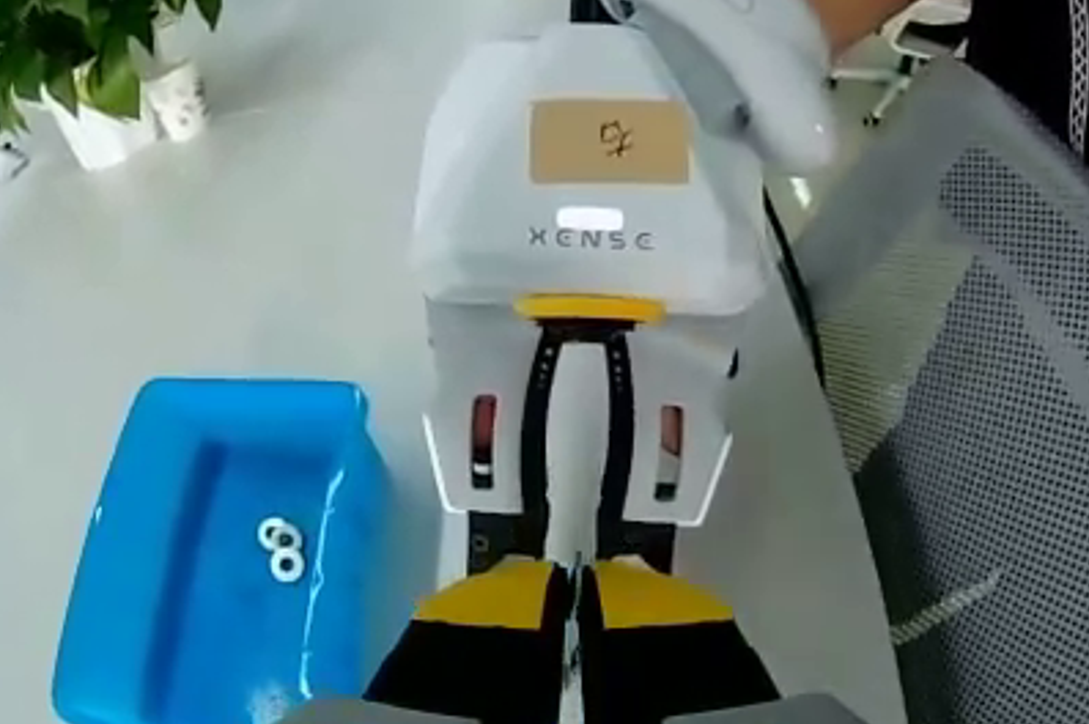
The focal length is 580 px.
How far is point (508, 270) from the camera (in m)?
0.093
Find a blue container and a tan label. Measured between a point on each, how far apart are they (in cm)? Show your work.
Blue container: pixel (187, 648), depth ≈ 17.8 cm
Tan label: pixel (591, 141), depth ≈ 9.0 cm
Gap in the image plane ≈ 24.4 cm
Depth gap = 17.8 − 9.0 = 8.8 cm
Total distance = √(gap in the image plane² + depth gap²) = √(24.4² + 8.8²) = 25.9 cm
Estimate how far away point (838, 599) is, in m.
0.199
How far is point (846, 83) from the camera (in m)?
2.118
